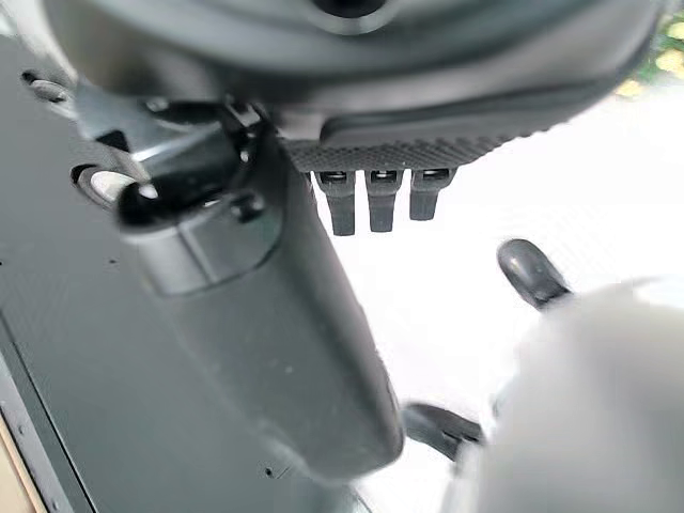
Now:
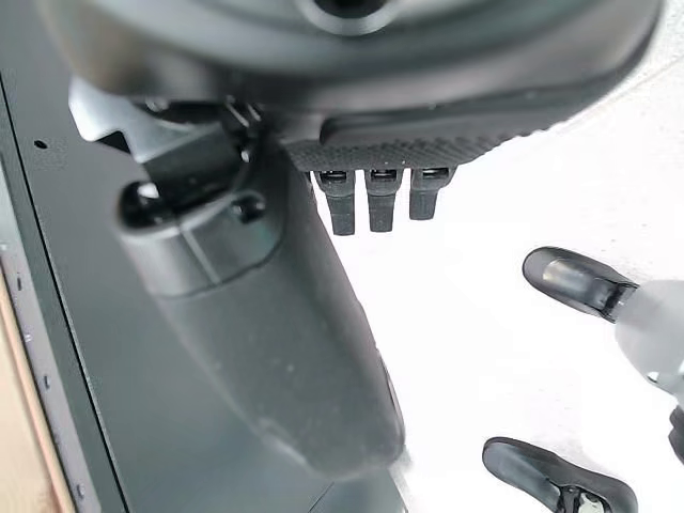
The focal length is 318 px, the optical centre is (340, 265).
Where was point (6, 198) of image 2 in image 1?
out of view
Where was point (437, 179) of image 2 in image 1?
on the gripper
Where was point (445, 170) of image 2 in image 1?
on the gripper
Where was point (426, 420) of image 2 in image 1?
hidden
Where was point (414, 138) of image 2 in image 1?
on the gripper
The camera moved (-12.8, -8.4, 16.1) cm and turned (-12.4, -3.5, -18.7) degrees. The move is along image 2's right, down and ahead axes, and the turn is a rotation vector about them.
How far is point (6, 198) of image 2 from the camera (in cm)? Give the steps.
Same point in image 1: out of view, so can't triangulate
Depth ≈ 30.9 cm
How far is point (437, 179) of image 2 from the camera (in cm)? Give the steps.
Same point in image 1: it moves with the camera, so can't triangulate
Depth ≈ 12.4 cm
